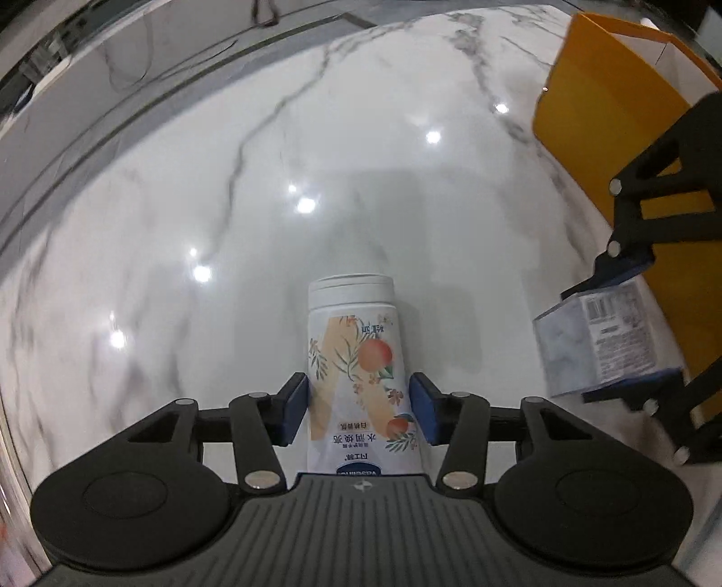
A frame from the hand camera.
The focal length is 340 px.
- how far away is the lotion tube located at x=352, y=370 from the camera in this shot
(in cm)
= 13.0
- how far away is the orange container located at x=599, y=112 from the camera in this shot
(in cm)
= 14.4
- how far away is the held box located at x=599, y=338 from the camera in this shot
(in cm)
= 11.3
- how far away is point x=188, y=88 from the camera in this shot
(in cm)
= 88.0
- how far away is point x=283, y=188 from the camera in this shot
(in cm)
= 19.2
